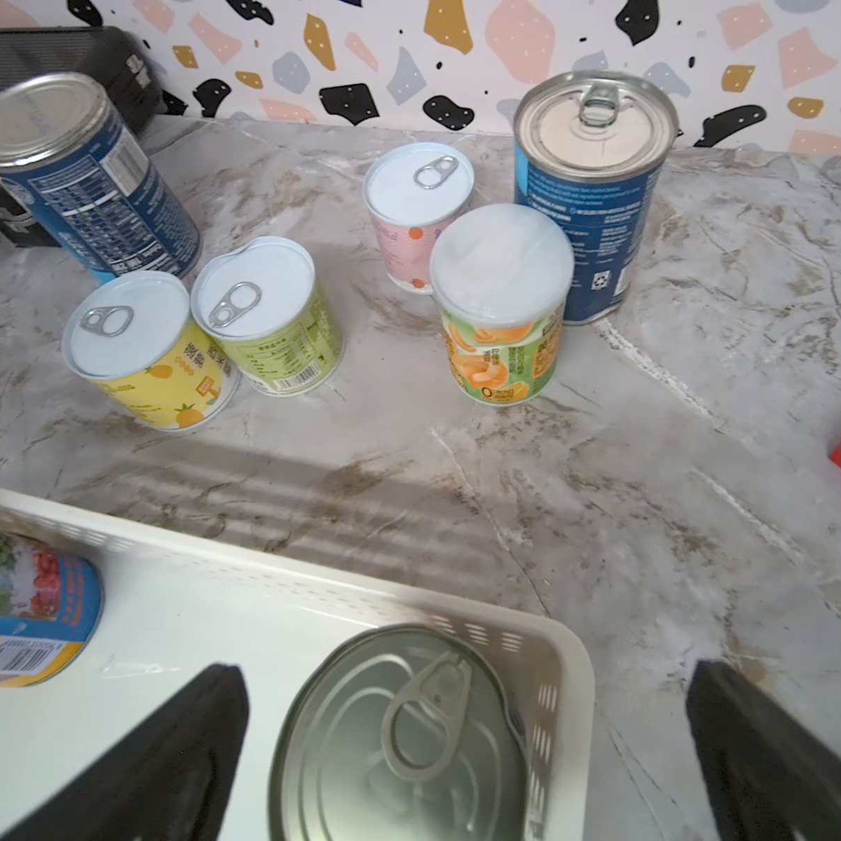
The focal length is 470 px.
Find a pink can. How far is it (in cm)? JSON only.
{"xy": [421, 179], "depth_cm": 31.9}
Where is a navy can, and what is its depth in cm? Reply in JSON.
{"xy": [48, 135], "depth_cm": 28.6}
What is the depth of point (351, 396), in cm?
31.8
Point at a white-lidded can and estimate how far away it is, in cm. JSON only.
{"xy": [258, 302], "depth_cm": 28.1}
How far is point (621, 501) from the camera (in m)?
0.273
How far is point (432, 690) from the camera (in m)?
0.142
